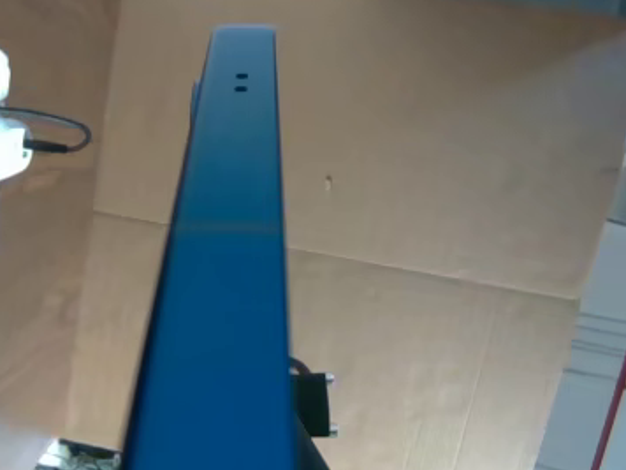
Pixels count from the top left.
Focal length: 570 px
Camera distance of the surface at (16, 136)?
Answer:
17.8 inches
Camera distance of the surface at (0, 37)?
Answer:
19.8 inches
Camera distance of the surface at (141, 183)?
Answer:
34.5 inches
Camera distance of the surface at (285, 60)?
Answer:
33.4 inches
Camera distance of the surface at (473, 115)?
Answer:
33.8 inches
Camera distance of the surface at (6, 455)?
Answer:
27.4 inches
